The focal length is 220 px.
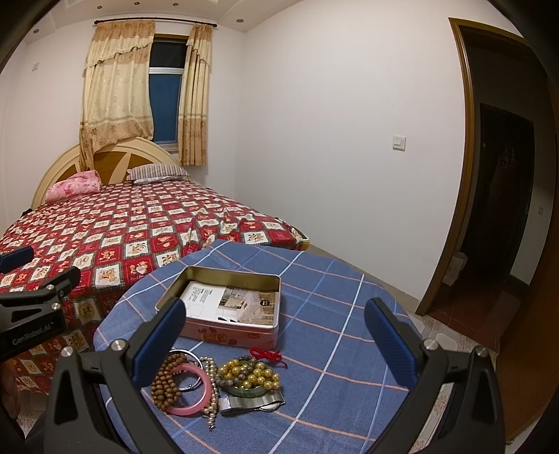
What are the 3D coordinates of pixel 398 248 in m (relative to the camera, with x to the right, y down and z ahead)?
(0.848, 0.070, 1.261)

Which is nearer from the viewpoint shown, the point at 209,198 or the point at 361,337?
the point at 361,337

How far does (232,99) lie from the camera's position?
2.313 meters

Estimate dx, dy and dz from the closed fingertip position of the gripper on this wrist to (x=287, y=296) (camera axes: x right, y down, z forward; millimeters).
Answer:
(30, 85, 307)

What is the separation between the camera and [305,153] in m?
1.744

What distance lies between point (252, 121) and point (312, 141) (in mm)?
981

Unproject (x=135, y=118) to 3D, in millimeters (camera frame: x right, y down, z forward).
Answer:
(-1467, -1274, 1672)

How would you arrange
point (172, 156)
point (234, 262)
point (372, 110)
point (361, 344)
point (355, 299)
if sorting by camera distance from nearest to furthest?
point (361, 344), point (355, 299), point (234, 262), point (372, 110), point (172, 156)

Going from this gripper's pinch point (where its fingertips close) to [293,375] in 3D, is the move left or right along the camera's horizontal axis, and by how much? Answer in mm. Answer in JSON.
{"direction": "right", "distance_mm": 28}

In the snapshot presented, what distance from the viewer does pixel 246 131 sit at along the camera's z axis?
92.23 inches

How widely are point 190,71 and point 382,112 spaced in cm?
210.4

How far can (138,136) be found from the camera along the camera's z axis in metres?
1.790

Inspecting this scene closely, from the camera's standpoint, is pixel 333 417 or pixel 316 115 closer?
pixel 333 417

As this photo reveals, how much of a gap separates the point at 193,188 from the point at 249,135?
1175 mm

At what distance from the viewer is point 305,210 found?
6.176 ft

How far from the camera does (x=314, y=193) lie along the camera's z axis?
69.13 inches

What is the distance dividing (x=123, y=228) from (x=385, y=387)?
93.6 centimetres

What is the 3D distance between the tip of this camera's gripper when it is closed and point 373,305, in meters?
0.060

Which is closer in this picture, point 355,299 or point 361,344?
point 361,344

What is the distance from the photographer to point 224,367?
237 millimetres

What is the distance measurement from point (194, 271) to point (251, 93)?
8.139 ft

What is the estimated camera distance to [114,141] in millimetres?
1596

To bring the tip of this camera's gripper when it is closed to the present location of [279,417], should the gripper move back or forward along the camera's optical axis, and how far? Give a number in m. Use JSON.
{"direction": "forward", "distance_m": 0.063}

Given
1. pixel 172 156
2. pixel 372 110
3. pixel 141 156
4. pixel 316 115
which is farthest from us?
pixel 172 156

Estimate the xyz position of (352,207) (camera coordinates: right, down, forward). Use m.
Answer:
(0.588, -0.225, 1.496)

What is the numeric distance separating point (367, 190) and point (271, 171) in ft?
3.597

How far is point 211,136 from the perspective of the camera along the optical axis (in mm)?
2362
